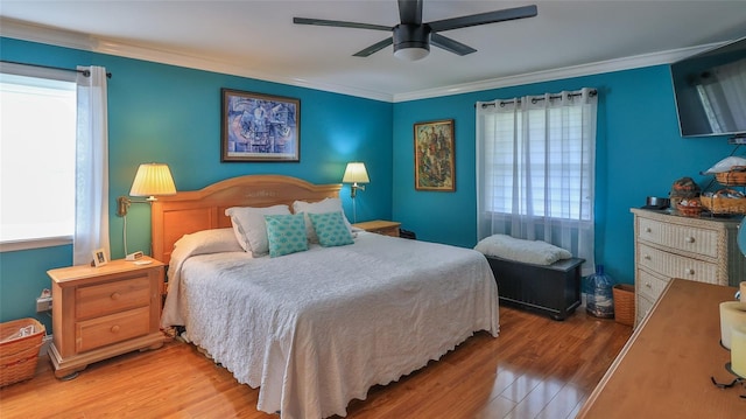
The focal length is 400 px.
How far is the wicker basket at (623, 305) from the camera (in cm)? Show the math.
Edges: (623, 284), (624, 325)
Real span ~ 36.2 cm
Apparent span = sqrt((624 - 623)**2 + (325 - 284)**2) = 41 px
Distance = focal length * real span / apparent span = 400 * 36.2 / 41 = 353.2 cm
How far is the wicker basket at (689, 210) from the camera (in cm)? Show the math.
Edges: (676, 209), (701, 212)
Real span ~ 17.9 cm
Apparent span = sqrt((701 - 676)**2 + (212 - 209)**2) = 25 px
Distance = focal length * real span / apparent span = 400 * 17.9 / 25 = 286.4 cm
